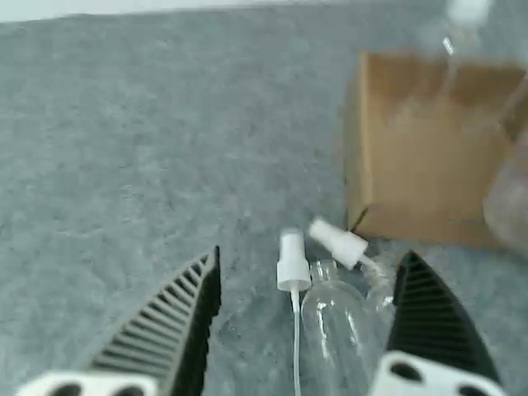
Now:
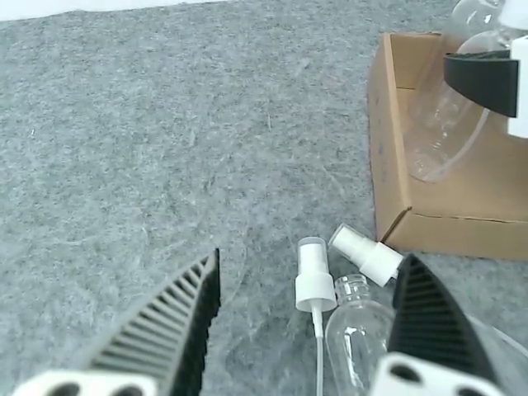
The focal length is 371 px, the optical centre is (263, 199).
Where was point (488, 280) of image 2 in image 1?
[441, 265]
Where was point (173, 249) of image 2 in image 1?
[172, 239]
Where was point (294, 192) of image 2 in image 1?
[278, 188]
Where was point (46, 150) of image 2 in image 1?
[54, 150]
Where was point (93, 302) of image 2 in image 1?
[103, 287]
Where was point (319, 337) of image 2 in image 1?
[296, 312]
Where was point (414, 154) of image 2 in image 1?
[384, 155]
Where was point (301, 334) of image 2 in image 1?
[281, 309]
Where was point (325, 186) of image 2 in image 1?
[304, 183]
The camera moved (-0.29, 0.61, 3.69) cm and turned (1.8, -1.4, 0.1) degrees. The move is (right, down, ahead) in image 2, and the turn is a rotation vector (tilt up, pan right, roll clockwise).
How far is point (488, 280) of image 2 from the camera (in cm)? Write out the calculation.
Same point in image 1: (441, 265)
Lens distortion: small
Corrected for the turn = (441, 265) rotated by (-1.8, 1.4, -0.1) degrees = (454, 278)
Shift in x = 454 - 488 = -34 px
Pixels from centre = 454 - 263 = 191 px
Depth = (focal length · move right - pixels from centre · move ahead) / shift = (371 · (-0.29) - 191 · 3.69) / (-34) = (-107.59 - 704.79) / (-34) = -812.38 / (-34) = 23.9 cm
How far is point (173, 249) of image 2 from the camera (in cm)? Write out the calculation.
Same point in image 1: (172, 239)
Lens distortion: small
Corrected for the turn = (172, 239) rotated by (-1.8, 1.4, -0.1) degrees = (181, 251)
Shift in x = 181 - 173 = 8 px, too small to triangulate
Depth ≈ 24.4 cm
